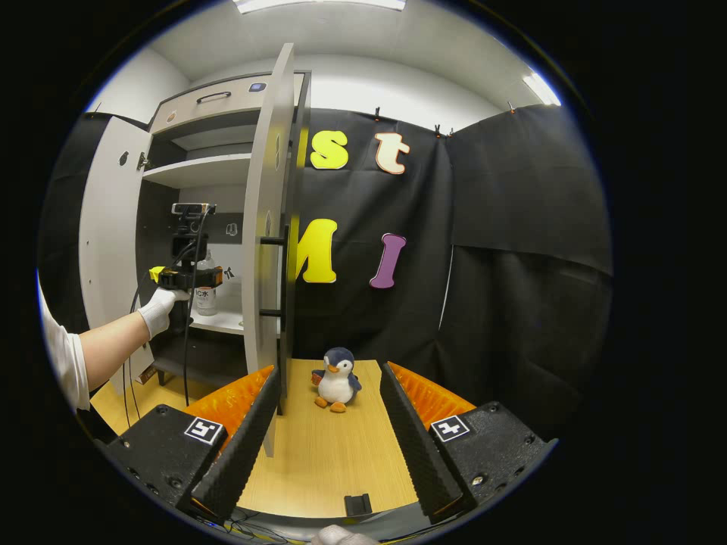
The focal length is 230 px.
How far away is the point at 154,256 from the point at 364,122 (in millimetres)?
1229

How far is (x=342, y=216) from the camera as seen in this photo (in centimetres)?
103.1

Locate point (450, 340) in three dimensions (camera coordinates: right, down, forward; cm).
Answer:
(49.5, 40.1, 113.5)

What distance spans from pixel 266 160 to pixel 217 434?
0.287 metres

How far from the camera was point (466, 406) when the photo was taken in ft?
0.281

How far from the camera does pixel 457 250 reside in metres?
1.138

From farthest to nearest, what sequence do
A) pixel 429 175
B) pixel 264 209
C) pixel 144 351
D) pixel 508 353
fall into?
pixel 429 175, pixel 508 353, pixel 144 351, pixel 264 209

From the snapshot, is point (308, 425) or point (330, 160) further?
point (330, 160)

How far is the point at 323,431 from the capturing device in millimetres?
481

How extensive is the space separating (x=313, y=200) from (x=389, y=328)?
84.2 centimetres

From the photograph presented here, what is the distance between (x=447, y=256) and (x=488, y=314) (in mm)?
445

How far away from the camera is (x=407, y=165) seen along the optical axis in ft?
3.516

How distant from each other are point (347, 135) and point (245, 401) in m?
1.237

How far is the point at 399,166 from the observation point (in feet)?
3.482

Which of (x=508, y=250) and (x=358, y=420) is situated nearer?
(x=358, y=420)

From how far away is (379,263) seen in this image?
113.4cm

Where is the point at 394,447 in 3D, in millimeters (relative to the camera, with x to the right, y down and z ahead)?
(120, 531, 432)

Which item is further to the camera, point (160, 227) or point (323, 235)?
point (323, 235)

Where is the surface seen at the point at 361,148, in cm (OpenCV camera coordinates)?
(2.4, -71.5, 99.3)

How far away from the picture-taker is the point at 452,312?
3.795 ft

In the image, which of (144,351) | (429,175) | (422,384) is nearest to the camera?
(422,384)

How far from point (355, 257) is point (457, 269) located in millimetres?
546

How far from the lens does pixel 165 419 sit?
0.042m
